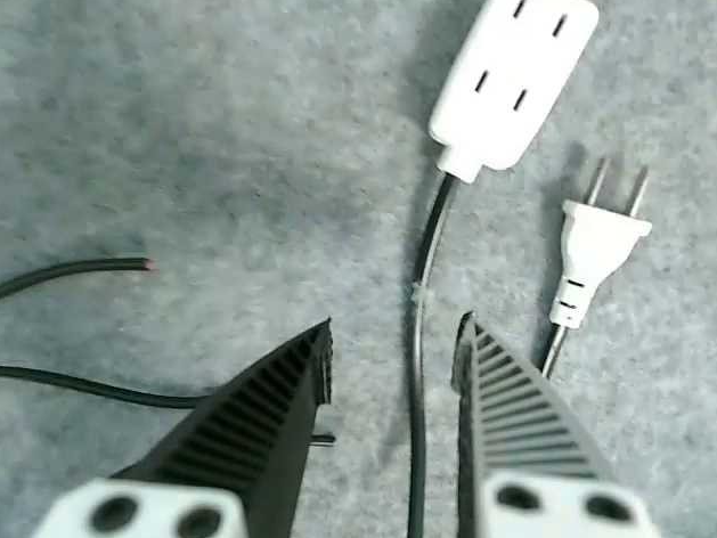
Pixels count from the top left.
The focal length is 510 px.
[request] Say the depth of the white outlet socket @ x=513, y=79. Give it in inches.
[reply] 6.6
[request] The point at x=464, y=223 is how far from the camera? Give it in inches.
[reply] 7.4
[request] If I'm looking through this camera, how far away is the loose white two-prong plug @ x=600, y=241? Give it in inches.
[reply] 6.8
[request] How far back from the point at x=580, y=108 is the point at x=216, y=42 along the optical axis? Give it in inches.
[reply] 1.3
[request] Which one is more distant from the lens: the point at x=266, y=208 or the point at x=573, y=246?
[reply] point at x=266, y=208
[request] How far off is the point at x=50, y=128 from whoever took this picture? Give it in inches.
[reply] 9.1
